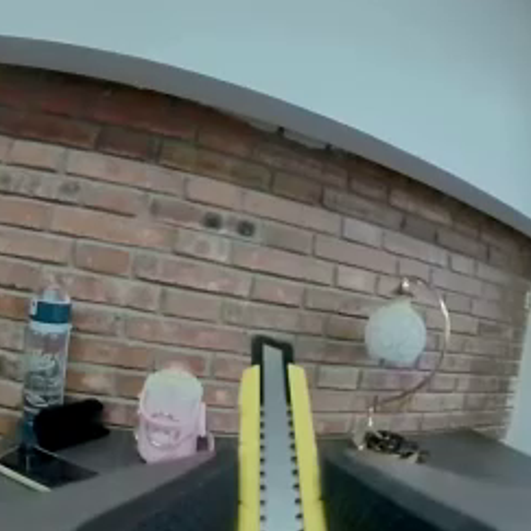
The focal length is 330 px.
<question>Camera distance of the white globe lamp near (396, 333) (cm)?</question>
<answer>64.1 centimetres</answer>
